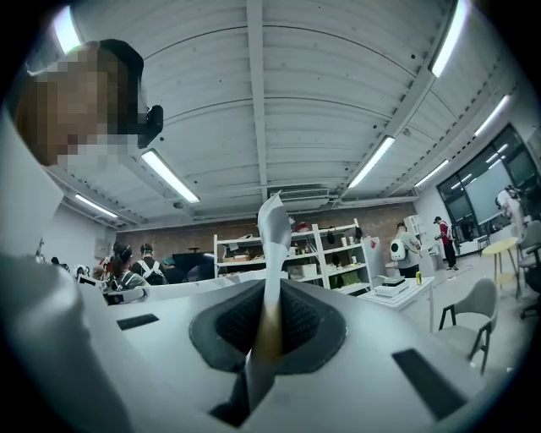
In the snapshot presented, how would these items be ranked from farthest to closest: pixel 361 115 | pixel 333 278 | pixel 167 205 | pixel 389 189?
pixel 389 189 > pixel 167 205 > pixel 333 278 > pixel 361 115

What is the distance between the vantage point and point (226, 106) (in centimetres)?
109.2

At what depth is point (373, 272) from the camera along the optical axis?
2.105m

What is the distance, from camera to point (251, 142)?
5.280 ft

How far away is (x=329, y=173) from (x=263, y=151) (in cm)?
159.4

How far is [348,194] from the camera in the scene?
3262 millimetres

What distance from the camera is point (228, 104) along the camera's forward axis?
1.078 metres

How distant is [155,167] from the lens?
1199mm

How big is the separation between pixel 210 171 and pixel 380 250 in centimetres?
382.8

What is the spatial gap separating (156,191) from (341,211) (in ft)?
14.205

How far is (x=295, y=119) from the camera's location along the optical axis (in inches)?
53.44

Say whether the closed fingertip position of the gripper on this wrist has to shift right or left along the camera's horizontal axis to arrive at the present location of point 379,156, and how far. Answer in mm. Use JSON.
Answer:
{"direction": "right", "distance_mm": 1587}

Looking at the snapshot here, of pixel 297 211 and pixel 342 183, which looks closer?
pixel 342 183

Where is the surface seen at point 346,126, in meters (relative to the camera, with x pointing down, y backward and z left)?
(-1.266, -1.432, -1.064)

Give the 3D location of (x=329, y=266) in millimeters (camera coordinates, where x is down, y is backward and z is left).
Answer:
(969, -2229, -1119)

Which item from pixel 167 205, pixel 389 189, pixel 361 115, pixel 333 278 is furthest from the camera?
pixel 389 189

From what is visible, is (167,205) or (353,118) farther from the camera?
(167,205)

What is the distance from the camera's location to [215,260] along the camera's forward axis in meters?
2.222

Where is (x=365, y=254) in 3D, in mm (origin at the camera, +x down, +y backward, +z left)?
(792, -2253, -1978)

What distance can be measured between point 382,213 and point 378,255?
186.3 centimetres

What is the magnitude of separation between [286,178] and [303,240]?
4.960 ft

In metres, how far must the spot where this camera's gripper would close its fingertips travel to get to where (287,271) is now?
2.279

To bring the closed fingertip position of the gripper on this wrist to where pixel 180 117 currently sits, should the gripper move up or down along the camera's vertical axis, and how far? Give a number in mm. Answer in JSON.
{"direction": "up", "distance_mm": 1186}

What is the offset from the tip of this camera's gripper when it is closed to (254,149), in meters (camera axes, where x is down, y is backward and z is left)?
(-1.025, -1.621, 0.235)

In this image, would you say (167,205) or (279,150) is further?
(167,205)

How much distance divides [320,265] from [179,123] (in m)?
3.048

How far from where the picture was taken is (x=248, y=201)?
10.452ft
